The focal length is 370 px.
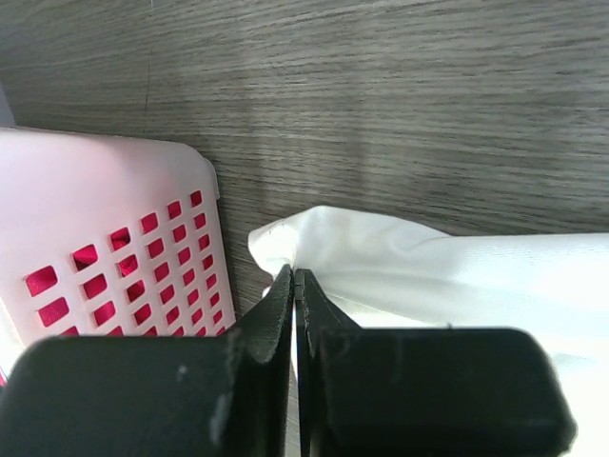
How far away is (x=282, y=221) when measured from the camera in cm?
16.2

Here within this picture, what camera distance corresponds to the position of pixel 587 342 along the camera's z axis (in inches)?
4.17

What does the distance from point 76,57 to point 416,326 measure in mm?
237

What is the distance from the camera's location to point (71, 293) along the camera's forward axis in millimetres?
110

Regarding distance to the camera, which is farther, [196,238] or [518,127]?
[196,238]

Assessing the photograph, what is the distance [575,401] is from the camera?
0.378 feet

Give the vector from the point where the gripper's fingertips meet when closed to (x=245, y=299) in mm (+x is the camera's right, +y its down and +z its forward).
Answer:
(-29, 20, 56)

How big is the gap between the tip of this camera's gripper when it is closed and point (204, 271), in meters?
0.05

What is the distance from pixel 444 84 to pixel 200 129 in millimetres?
114

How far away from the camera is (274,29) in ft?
0.44

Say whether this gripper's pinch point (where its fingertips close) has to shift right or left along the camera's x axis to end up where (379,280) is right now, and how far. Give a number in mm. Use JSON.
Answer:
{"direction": "right", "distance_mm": 31}

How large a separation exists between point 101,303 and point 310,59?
108mm

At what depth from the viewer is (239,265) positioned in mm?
198

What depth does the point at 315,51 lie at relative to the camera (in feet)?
0.42

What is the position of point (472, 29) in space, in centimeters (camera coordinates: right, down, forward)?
(4.5, -5.3, 9.8)

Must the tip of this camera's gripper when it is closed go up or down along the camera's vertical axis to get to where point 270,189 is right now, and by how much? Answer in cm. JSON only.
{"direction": "up", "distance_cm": 3.6}

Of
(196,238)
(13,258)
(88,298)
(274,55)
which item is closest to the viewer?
(13,258)

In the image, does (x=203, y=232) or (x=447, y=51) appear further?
(x=203, y=232)

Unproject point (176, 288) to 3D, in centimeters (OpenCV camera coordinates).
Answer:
(-5.3, 2.4, 15.4)

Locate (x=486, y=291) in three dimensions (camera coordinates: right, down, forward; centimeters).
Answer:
(5.8, 2.0, 11.8)

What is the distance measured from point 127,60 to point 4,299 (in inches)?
5.66

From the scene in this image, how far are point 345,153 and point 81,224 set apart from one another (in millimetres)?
89

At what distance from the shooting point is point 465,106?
10.6 centimetres

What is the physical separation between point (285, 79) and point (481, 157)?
0.245 feet

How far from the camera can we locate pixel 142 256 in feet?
0.44

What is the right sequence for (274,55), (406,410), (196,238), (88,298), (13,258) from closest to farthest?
(406,410) < (13,258) < (88,298) < (274,55) < (196,238)

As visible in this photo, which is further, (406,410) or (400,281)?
(400,281)
